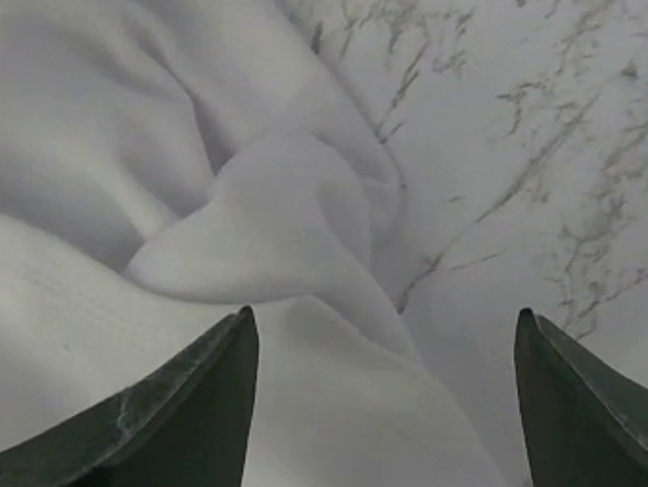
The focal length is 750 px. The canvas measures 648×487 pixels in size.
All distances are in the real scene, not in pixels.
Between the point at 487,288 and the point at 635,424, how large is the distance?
124 mm

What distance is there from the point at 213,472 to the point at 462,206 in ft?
0.391

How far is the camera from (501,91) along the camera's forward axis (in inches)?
8.24

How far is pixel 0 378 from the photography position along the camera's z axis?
0.205 meters

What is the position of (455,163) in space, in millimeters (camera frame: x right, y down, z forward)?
(38, -23, 212)

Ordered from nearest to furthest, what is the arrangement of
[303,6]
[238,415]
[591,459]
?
1. [591,459]
2. [238,415]
3. [303,6]

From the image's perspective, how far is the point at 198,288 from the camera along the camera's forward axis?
171 millimetres

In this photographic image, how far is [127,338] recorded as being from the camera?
0.188 m

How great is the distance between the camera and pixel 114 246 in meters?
0.208

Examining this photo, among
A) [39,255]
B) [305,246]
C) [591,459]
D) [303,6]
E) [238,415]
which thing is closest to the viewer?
[591,459]

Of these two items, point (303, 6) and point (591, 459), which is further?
point (303, 6)

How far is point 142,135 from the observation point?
8.07 inches

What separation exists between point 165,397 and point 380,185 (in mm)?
121

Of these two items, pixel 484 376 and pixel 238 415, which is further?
pixel 484 376

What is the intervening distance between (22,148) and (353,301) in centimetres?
11.9

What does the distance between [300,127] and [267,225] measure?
5.8 cm

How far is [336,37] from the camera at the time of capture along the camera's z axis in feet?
0.707

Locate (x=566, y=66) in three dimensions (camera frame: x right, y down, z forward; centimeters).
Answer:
(6.9, -5.0, 20.6)

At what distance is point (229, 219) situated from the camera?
0.550 ft

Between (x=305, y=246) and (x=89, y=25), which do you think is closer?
(x=305, y=246)

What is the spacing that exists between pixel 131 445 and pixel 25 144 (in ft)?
0.524

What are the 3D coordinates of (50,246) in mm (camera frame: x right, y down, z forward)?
(-68, 1, 193)

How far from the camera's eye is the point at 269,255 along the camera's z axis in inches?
6.57
